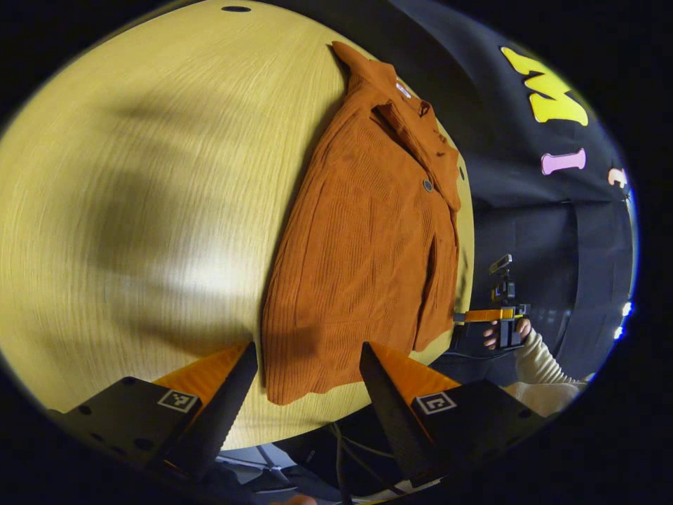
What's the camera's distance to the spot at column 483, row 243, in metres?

0.931 m

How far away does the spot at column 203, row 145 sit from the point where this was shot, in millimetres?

120 mm

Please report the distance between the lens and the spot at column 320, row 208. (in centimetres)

17.8 cm

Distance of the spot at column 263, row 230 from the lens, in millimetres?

156 mm

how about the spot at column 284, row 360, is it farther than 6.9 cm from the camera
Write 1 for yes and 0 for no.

1

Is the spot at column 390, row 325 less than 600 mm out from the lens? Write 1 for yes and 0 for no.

1

